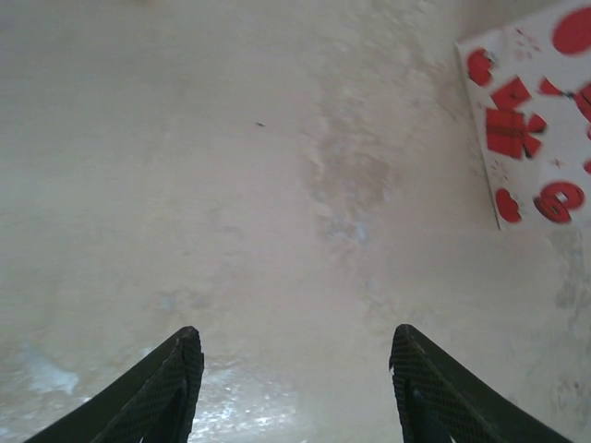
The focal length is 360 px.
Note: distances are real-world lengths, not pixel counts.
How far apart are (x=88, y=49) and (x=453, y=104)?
325 mm

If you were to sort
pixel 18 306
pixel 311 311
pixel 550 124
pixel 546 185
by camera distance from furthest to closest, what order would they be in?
pixel 546 185 → pixel 550 124 → pixel 311 311 → pixel 18 306

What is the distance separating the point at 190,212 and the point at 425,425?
7.10 inches

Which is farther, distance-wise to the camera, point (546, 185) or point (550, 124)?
point (546, 185)

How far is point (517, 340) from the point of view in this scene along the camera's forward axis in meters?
0.422

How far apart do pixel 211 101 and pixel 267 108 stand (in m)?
0.041

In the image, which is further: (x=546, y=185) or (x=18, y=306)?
(x=546, y=185)

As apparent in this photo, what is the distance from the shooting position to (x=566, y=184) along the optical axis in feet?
1.057

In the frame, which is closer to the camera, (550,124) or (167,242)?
(167,242)

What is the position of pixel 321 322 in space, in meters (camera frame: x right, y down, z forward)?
(0.023, 0.079, 0.276)

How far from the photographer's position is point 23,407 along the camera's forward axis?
0.181 meters

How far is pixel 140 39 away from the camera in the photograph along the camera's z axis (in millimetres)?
211

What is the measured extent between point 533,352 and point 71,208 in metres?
0.515

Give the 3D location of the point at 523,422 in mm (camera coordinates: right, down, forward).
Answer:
(36, 31, 55)

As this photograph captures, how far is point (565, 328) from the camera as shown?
485mm

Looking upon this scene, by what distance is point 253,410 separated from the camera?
246 mm

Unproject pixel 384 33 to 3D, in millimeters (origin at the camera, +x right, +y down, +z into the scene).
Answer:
(82, -163, 314)

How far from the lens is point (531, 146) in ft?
1.084

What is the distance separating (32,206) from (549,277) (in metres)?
0.553

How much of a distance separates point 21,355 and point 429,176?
1.093 feet

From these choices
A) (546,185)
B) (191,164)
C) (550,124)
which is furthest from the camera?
(546,185)

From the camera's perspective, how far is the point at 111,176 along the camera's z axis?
0.203m

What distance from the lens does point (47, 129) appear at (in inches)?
7.38
